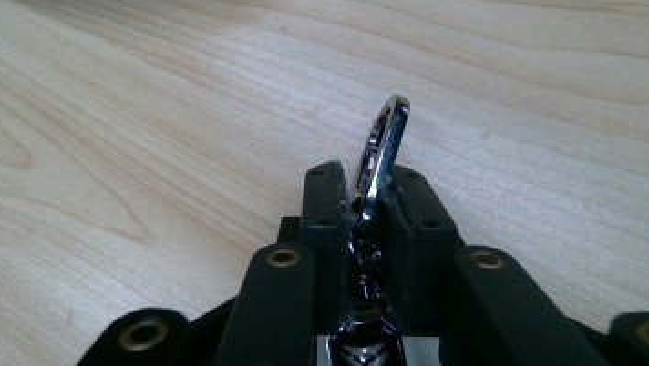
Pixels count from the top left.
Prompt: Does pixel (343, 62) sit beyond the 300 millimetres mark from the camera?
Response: No.

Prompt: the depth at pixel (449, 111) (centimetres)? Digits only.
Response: 12.0

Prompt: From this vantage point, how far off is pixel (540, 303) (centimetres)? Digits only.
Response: 6.1

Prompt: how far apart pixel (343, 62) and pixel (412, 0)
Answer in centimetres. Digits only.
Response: 3.3

